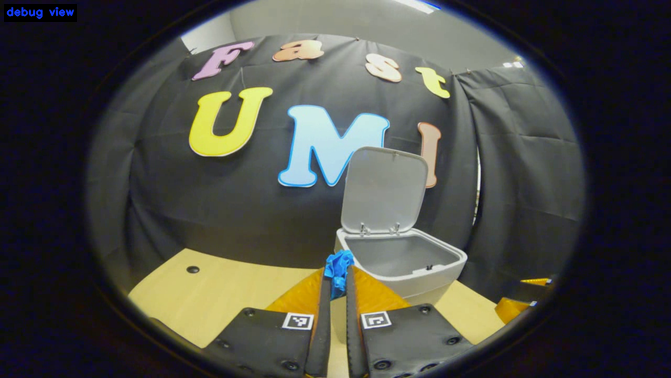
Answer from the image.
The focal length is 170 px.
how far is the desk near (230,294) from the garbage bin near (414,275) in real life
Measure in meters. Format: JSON {"result_m": 0.513}
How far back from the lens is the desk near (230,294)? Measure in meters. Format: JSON {"result_m": 0.352}
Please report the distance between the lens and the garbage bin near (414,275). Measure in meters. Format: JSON {"result_m": 0.167}
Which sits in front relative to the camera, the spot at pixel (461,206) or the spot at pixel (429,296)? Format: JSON {"result": "spot at pixel (429,296)"}
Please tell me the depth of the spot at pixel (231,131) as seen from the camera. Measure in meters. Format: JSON {"result_m": 0.492}
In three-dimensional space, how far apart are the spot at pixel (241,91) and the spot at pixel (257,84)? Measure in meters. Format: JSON {"result_m": 0.068}
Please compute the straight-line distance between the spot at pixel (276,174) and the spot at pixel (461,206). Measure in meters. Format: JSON {"result_m": 0.949}
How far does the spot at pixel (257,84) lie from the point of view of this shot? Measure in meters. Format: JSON {"result_m": 0.474}
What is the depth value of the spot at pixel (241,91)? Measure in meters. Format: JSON {"result_m": 0.464}
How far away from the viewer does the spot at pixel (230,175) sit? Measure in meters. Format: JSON {"result_m": 0.512}
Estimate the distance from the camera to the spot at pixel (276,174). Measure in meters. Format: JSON {"result_m": 0.550}
